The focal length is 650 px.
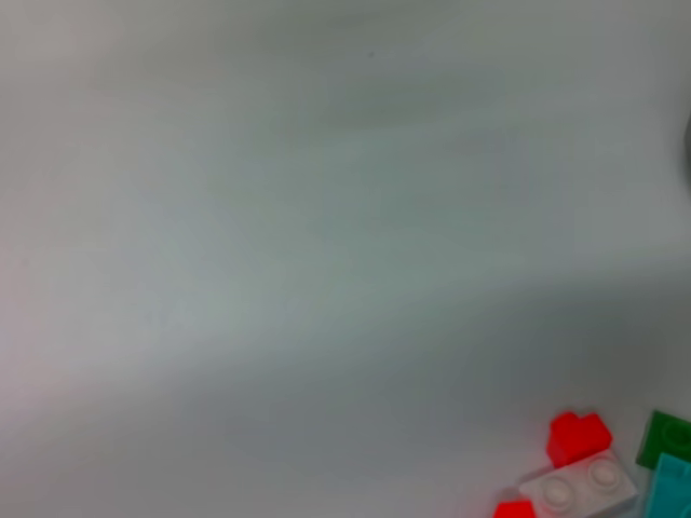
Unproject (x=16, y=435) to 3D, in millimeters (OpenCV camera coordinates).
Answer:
(-123, 63, 242)

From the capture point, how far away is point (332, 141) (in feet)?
1.067

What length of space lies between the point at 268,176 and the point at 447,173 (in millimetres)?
85

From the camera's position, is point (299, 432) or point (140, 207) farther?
point (140, 207)

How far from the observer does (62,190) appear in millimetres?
326

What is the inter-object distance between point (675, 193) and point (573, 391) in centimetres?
10.7

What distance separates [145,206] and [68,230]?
3.6 centimetres

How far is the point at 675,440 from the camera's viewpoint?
20.3 centimetres

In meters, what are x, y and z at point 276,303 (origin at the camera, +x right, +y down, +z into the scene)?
(-0.030, 0.017, 0.265)

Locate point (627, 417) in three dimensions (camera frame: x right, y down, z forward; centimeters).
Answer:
(9.1, 5.1, 21.8)

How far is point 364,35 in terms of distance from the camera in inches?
15.05

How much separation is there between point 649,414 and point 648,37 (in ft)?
0.727

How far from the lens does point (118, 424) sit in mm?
239

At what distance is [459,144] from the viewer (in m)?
0.313

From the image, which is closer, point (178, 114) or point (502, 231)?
point (502, 231)

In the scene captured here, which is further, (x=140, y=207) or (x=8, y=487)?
(x=140, y=207)

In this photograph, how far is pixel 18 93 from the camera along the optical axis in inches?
15.22

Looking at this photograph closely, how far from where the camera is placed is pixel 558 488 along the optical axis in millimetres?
199

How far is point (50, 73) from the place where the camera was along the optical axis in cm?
39.6

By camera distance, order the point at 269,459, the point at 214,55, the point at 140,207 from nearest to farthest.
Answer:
the point at 269,459 → the point at 140,207 → the point at 214,55

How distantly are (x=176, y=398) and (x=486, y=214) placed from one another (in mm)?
147

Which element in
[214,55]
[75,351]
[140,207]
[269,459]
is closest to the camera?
[269,459]
